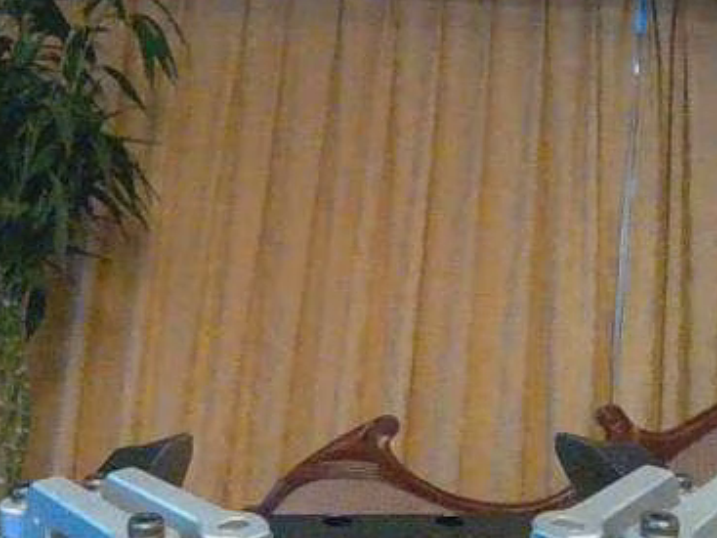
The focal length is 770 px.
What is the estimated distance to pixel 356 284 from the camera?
2492 mm

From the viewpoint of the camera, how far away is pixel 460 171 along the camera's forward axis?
8.304ft

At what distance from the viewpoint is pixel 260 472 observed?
2436mm

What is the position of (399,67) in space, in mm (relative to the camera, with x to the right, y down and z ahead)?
(137, -676, 2586)

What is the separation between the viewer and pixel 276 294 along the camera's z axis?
8.213ft

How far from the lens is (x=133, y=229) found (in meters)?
2.53

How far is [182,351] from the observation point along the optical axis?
2492 mm

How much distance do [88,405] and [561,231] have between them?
5.344 feet

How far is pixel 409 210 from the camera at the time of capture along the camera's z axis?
8.257 ft

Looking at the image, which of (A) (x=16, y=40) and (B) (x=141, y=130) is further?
(B) (x=141, y=130)

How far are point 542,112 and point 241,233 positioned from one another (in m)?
1.07

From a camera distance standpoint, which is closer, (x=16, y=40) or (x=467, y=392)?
(x=16, y=40)

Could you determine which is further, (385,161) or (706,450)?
(385,161)

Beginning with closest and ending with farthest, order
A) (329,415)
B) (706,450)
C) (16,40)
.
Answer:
(706,450)
(16,40)
(329,415)

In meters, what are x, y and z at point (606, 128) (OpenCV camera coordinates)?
(0.812, -0.461, 2.535)

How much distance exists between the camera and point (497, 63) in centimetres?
257.5

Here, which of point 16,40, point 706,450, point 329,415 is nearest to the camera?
point 706,450

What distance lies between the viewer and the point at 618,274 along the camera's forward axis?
2.46 m

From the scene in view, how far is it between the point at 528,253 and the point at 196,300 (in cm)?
108.8

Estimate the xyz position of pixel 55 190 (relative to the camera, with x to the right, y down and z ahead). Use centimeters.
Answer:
(-72.4, -18.7, 181.3)

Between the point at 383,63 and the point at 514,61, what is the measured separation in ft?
1.43

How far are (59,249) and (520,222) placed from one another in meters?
1.44

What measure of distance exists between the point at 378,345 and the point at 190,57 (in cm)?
116.4
